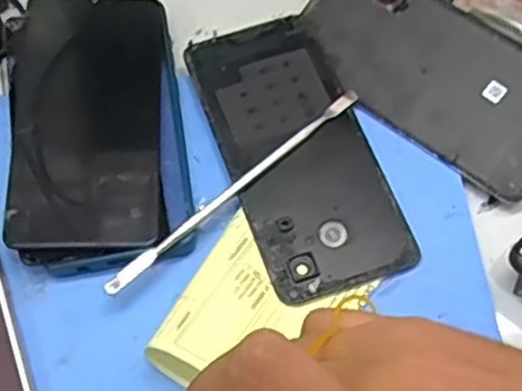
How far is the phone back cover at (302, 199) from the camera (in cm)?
36.8
